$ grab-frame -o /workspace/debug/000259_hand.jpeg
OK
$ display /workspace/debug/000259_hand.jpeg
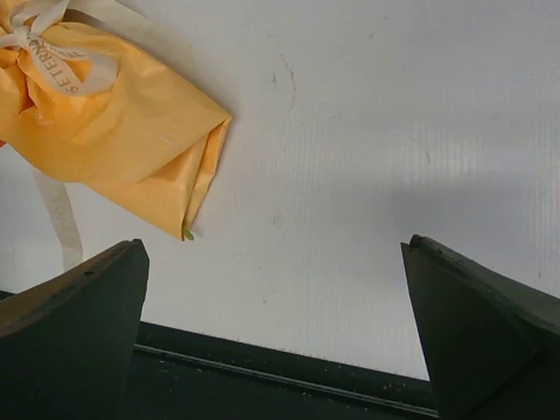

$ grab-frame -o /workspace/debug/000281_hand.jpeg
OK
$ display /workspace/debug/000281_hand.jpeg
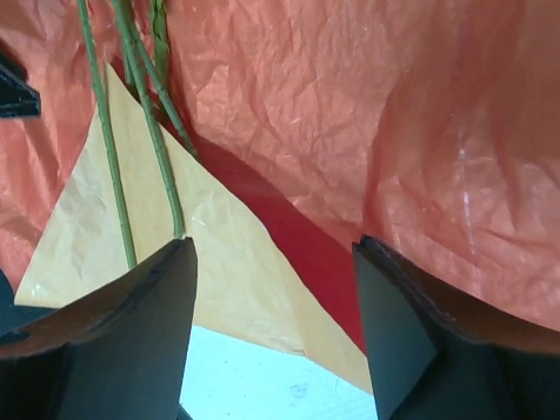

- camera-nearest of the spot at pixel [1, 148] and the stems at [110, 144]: The stems at [110, 144].
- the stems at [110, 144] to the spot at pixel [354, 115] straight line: 16.1 cm.
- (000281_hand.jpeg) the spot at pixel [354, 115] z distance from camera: 20.9 cm.
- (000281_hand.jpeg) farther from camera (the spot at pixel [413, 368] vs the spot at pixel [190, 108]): The spot at pixel [190, 108].
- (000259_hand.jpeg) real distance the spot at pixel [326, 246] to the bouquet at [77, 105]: 26.3 cm.
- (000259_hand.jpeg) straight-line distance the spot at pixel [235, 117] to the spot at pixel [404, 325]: 22.0 cm.
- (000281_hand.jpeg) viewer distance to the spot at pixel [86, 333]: 7.6 cm.
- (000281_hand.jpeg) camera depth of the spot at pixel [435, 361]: 7.7 cm.
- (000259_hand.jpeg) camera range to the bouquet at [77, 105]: 42.0 cm.
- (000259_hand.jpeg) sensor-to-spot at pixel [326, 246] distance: 37.4 cm.
